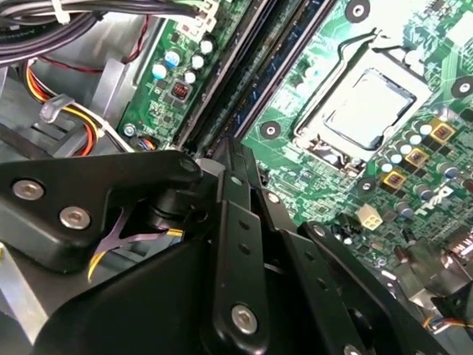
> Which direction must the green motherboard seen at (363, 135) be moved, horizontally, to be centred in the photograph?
Left
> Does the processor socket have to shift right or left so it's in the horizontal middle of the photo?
Left
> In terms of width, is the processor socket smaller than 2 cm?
No
